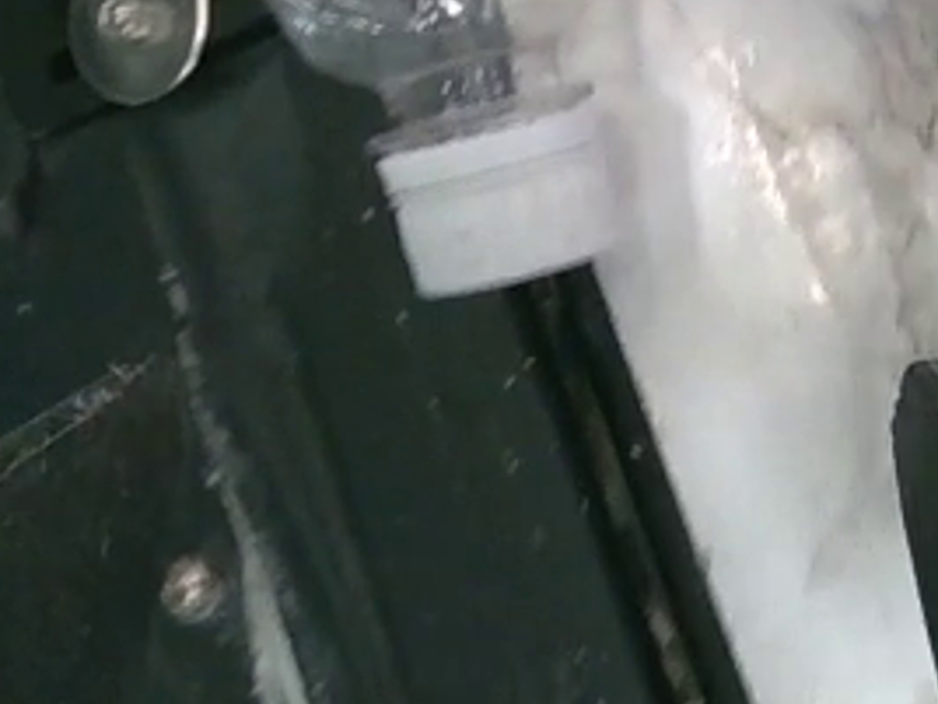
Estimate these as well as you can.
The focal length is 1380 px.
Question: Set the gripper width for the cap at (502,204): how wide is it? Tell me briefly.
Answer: My estimate is 3.0cm.

